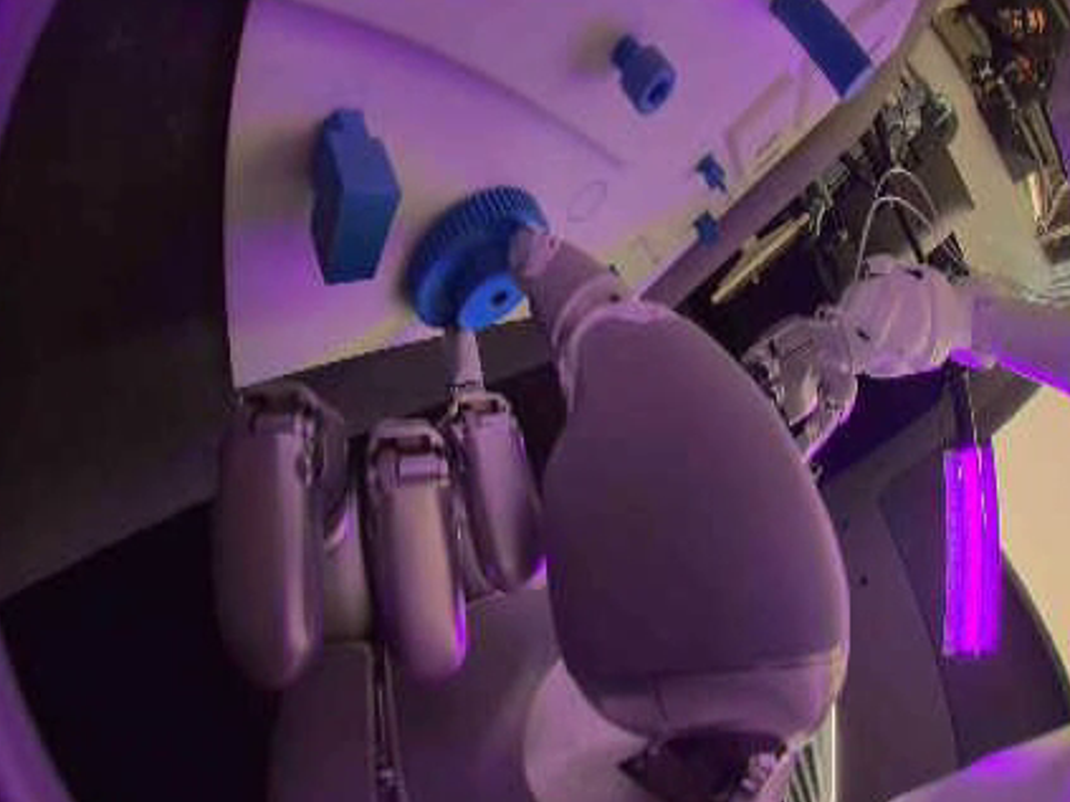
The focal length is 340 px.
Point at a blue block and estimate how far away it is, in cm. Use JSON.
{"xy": [357, 196], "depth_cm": 5.2}
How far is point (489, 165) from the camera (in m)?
0.101
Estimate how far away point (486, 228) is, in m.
0.110
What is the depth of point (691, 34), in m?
0.080
